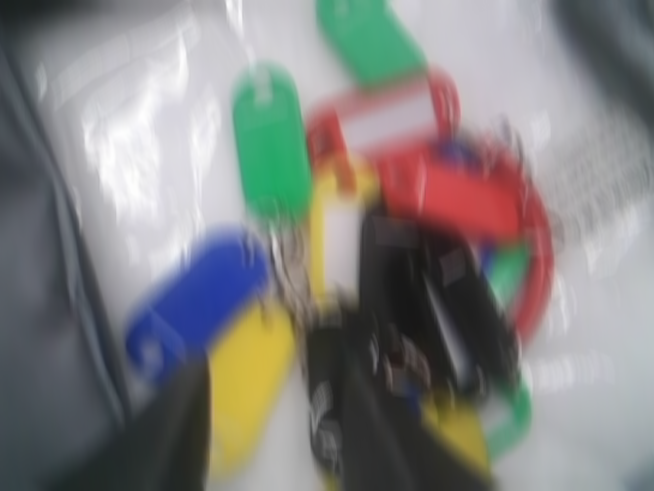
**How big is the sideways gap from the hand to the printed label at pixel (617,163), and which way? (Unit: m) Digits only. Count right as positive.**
0.103

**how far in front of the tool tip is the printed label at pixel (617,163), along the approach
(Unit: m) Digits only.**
0.074

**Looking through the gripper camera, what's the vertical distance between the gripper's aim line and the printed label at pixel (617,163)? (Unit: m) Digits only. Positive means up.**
0.032

